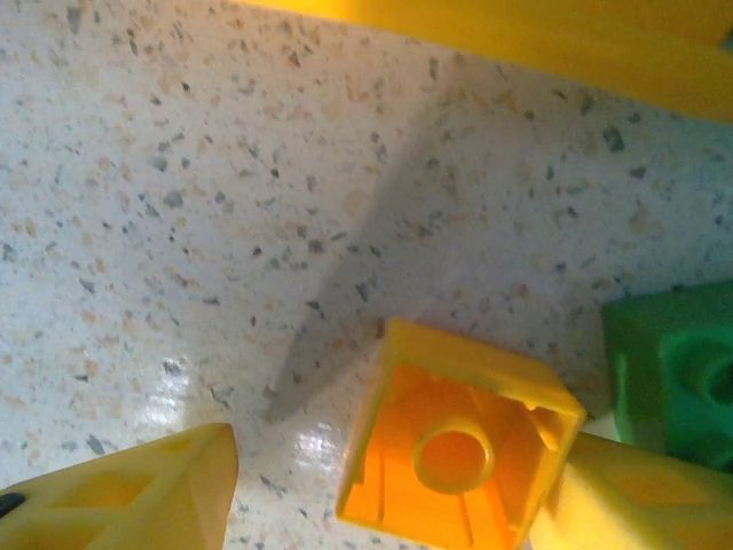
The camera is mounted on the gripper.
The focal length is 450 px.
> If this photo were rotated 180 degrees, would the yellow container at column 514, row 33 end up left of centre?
yes
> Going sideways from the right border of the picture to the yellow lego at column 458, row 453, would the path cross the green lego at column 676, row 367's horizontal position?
yes
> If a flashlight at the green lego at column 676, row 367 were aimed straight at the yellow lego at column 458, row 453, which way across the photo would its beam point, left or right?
left
